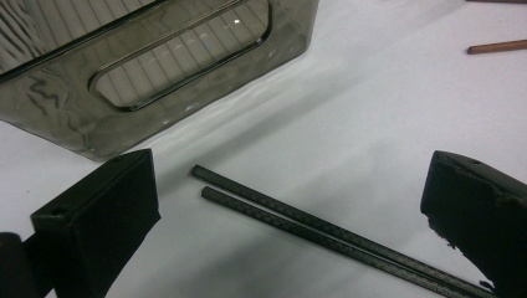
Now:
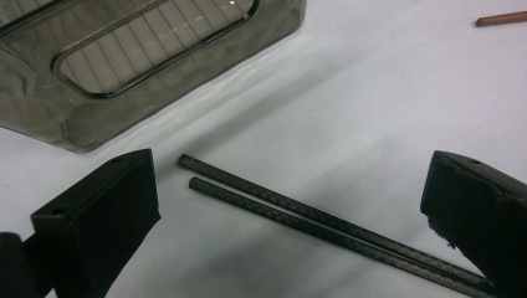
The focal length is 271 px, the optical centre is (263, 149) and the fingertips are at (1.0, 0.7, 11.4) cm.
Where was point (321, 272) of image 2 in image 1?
[316, 276]
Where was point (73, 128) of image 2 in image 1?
[94, 138]
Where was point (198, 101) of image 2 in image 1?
[211, 116]
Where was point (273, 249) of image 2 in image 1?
[272, 253]
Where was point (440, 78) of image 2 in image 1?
[435, 100]
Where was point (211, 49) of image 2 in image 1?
[225, 69]
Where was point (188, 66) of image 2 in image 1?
[203, 84]
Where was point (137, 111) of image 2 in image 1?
[154, 123]
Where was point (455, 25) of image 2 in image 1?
[448, 52]
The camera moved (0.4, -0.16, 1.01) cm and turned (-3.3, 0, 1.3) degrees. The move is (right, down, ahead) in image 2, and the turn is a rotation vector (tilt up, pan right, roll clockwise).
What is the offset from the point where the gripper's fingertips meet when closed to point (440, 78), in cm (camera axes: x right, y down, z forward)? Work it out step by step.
Match in image 1: (435, 100)
Lens distortion: small
With the camera's turn undone = (435, 100) rotated by (3.3, 0, -1.3) degrees = (436, 80)
Shift in x = 436 - 440 = -4 px, too small to triangulate
Depth ≈ 14.9 cm
Right of the camera = (x - centre x) * depth / focal length = (440 - 263) * 14.9 / 271 = 9.7 cm
Down from the camera = (y - centre y) * depth / focal length = (78 - 149) * 14.9 / 271 = -3.9 cm
From the fingertips = (right, down, depth) - fingertips = (9.7, -3.9, 14.9) - (1.0, 0.7, 11.4) = (8.7, -4.6, 3.5) cm
Would closing now pinch that exact spot? no
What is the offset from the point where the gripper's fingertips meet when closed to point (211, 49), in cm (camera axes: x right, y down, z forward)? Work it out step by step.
Match in image 1: (225, 69)
Lens distortion: small
With the camera's turn undone = (225, 69) rotated by (3.3, 0, -1.3) degrees = (222, 53)
Shift in x = 222 - 211 = 11 px
Pixels from centre = 222 - 263 = -41 px
Depth = (focal length * move right - pixels from centre * move ahead) / shift = (271 * 0.4 - (-41) * 1.01) / 11 = (108.4 - (-41.41)) / 11 = 149.81 / 11 = 13.6 cm
Right of the camera = (x - centre x) * depth / focal length = (211 - 263) * 13.6 / 271 = -2.6 cm
Down from the camera = (y - centre y) * depth / focal length = (49 - 149) * 13.6 / 271 = -5.0 cm
From the fingertips = (right, down, depth) - fingertips = (-2.6, -5.0, 13.6) - (1.0, 0.7, 11.4) = (-3.6, -5.7, 2.2) cm
Would closing now pinch that exact spot? no
